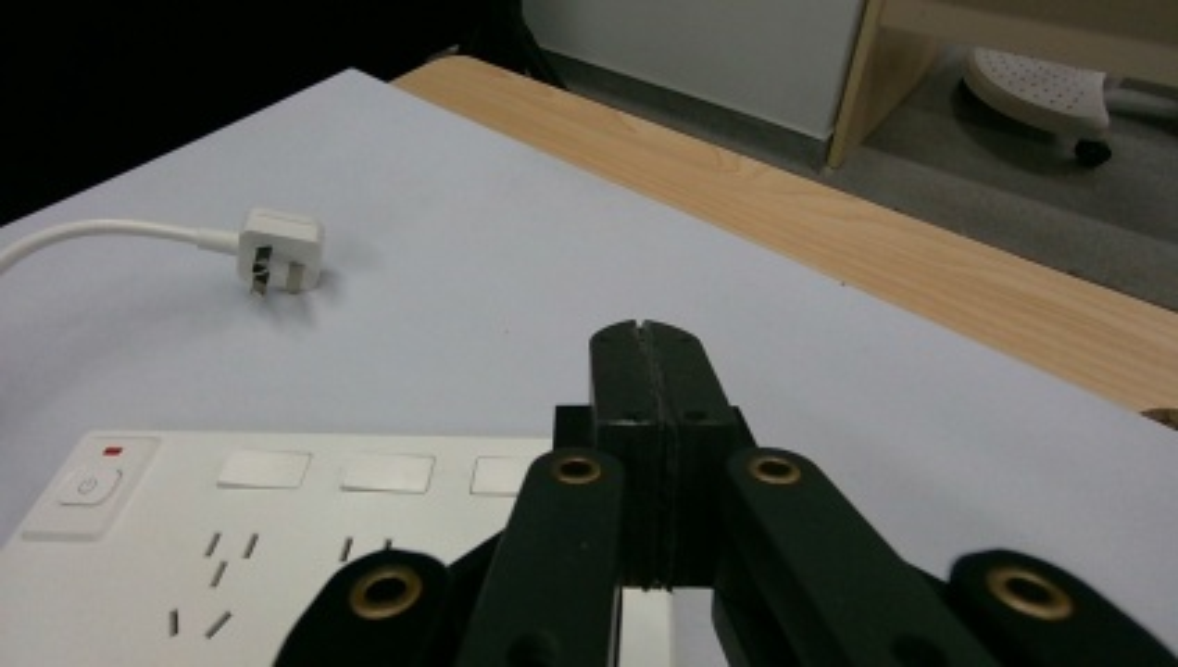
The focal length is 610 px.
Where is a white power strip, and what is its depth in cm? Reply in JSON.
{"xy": [181, 543], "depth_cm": 19.1}
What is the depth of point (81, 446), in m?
0.217
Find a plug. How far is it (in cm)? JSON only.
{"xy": [279, 243], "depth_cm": 27.9}
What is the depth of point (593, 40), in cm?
156.6
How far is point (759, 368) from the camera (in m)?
0.254
